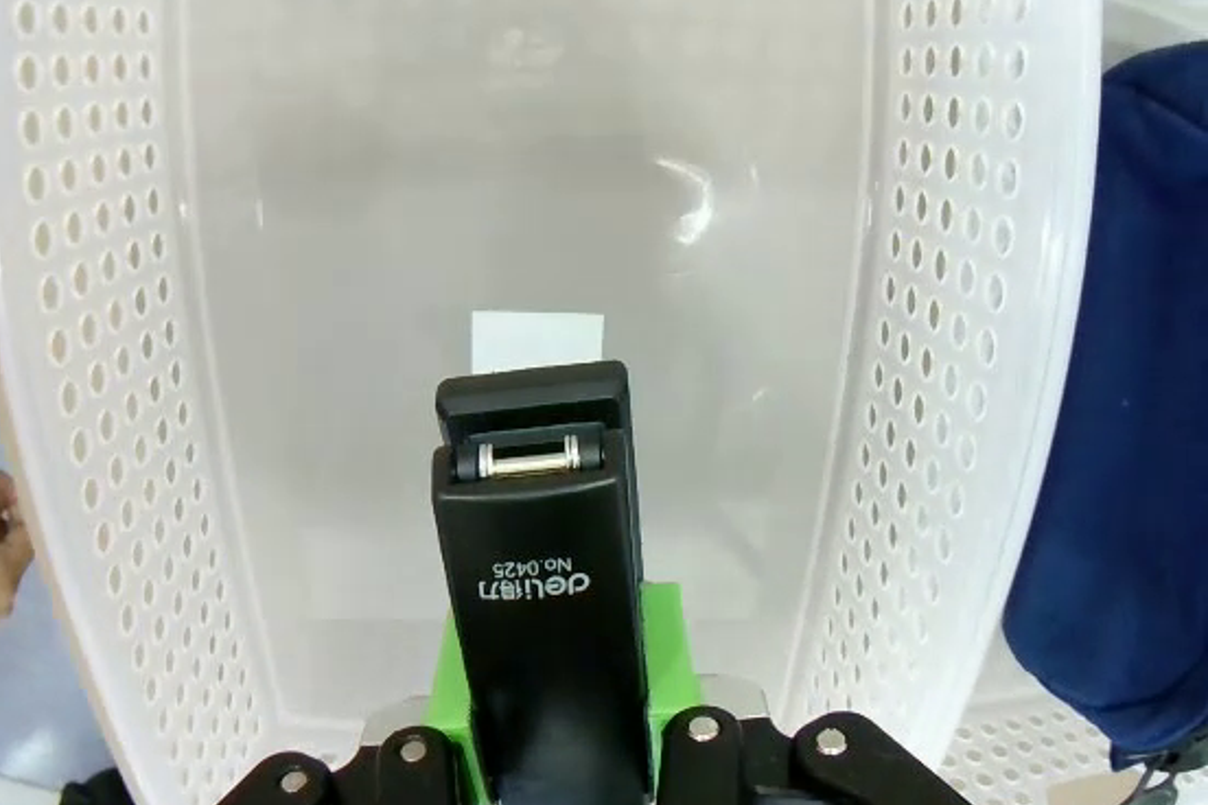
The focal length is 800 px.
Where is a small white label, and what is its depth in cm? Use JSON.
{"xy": [537, 337], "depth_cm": 21.3}
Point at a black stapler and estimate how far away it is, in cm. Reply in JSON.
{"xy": [541, 628], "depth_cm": 11.3}
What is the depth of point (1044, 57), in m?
0.115
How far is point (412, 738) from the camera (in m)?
0.107
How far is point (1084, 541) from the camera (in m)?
0.198
